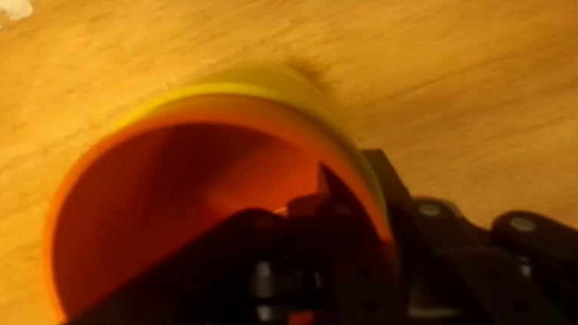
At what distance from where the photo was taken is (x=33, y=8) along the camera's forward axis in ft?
0.759

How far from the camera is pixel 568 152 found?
22.8 cm

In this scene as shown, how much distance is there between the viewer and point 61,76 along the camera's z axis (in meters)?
0.242

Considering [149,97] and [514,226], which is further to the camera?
[149,97]

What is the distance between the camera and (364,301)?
0.093 metres

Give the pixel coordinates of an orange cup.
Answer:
(186, 172)

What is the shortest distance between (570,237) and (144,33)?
0.576ft

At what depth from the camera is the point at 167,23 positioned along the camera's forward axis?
0.745 ft

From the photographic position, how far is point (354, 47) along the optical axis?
222 mm

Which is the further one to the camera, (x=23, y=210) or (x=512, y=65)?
(x=23, y=210)

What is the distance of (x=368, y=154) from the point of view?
0.546 ft

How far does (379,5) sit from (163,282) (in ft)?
0.497

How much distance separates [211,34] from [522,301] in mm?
167

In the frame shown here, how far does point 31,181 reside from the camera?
26.4 centimetres

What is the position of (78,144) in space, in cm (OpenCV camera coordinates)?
(-9.8, -0.8, 25.4)

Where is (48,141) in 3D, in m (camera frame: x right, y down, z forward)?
(-0.113, -0.010, 0.255)

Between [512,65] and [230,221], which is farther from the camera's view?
[512,65]

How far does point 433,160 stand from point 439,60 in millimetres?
42
